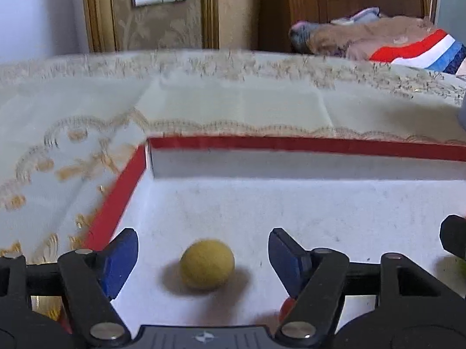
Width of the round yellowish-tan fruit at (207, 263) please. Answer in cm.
3
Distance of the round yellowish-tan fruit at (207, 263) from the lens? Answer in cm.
16
